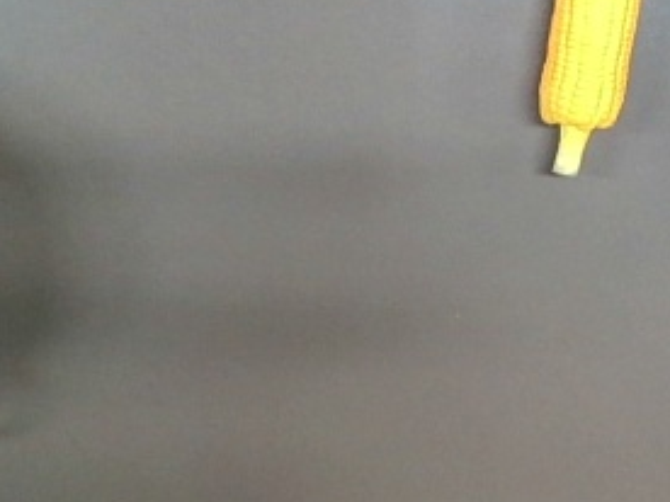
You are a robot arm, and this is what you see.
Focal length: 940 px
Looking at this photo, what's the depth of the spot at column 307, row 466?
64.7 cm.
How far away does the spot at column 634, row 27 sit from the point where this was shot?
52.4 cm.
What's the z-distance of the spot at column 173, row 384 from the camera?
65.0 cm.
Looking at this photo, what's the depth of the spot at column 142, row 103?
61.2 cm.
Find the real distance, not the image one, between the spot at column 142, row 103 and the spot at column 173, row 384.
18.5 cm.
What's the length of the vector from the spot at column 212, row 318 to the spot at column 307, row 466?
11.8 cm.
